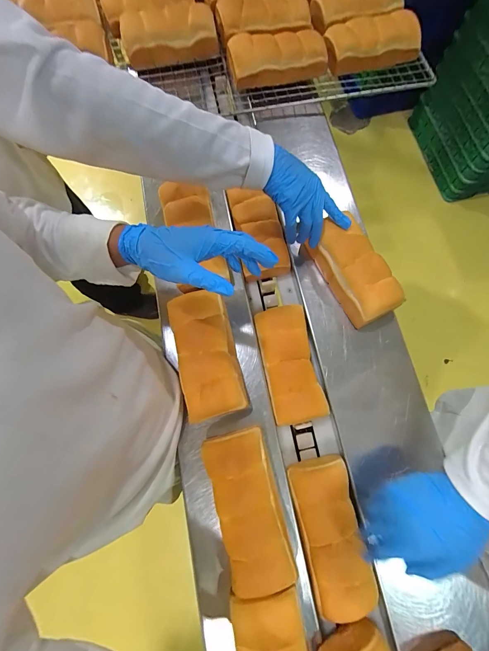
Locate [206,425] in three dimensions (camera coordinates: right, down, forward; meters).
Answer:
(-0.058, 0.156, 0.479)

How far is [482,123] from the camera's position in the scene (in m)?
1.192

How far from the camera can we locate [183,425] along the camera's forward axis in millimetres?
473

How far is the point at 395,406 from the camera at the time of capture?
745mm

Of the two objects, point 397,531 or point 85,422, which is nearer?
point 85,422

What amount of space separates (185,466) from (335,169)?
0.629m

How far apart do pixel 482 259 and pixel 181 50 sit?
69.07 inches

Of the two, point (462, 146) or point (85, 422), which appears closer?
point (85, 422)

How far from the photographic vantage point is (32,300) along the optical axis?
0.239 meters

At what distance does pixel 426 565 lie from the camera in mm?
329

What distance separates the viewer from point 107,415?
30.6 centimetres

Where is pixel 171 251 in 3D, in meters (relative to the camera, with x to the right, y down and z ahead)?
(-0.080, -0.083, 0.338)

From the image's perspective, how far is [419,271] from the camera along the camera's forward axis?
1.723 metres

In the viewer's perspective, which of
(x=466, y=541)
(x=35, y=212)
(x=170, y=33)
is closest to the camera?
(x=466, y=541)

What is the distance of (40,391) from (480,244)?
6.744 ft

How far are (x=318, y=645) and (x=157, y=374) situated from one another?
42.0 centimetres

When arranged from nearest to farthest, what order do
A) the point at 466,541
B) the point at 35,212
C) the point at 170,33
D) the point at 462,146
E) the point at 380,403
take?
the point at 466,541 → the point at 35,212 → the point at 170,33 → the point at 380,403 → the point at 462,146

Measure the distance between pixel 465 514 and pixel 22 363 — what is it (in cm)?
44.1

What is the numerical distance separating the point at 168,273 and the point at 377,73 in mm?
670

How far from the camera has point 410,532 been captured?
33.2 cm

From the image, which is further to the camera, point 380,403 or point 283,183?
point 380,403

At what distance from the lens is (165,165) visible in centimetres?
40.7

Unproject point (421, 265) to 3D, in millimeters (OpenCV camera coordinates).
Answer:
(1062, -363, 1722)
